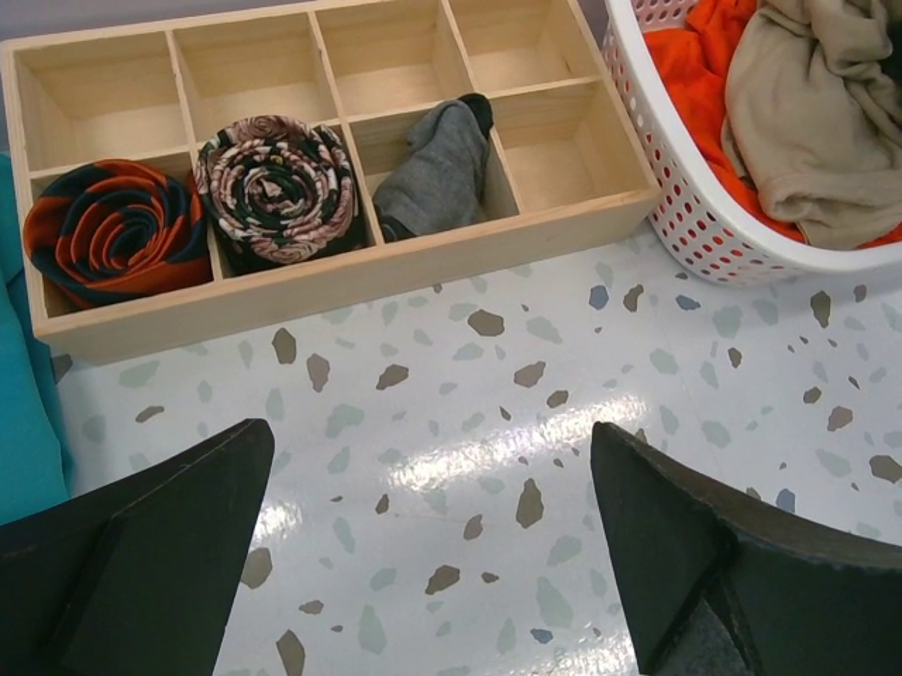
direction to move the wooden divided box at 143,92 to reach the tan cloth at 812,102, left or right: right
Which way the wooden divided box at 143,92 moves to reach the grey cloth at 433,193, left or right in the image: right.
